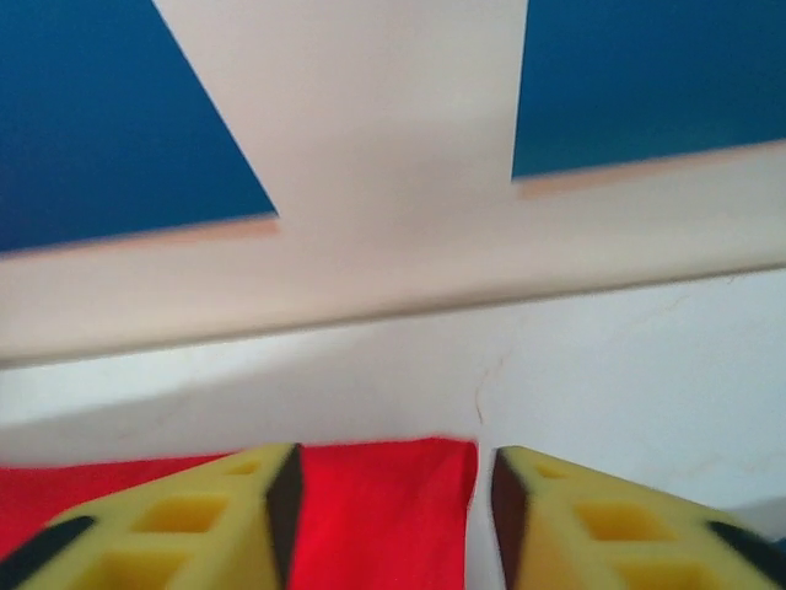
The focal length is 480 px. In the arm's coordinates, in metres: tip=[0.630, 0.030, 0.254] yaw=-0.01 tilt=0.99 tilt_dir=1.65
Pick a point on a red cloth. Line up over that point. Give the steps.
Red cloth: pixel (383, 516)
Going straight down, the gripper lands at: (447, 536)
Error right in the picture ≈ -0.038 m
Error up in the picture ≈ 0.011 m
Picture right, in the arm's axes = (cos(yaw), sin(yaw)) = (cos(-0.01), sin(-0.01)) = (1.000, -0.010)
Picture up, in the arm's axes = (-sin(yaw), cos(yaw)) = (0.010, 1.000)
Move = error right × picture right + error up × picture up = -0.038 × (1.000, -0.010) + 0.011 × (0.010, 1.000) = (-0.038, 0.011) m
Goal = tip + move = (0.630, 0.030) + (-0.038, 0.011) = (0.592, 0.041) m
Length of the move = √((-0.038)² + 0.011²) = 0.040 m
Lined up before moving (within 0.02 m)? 0.040 ≥ 0.02, so no
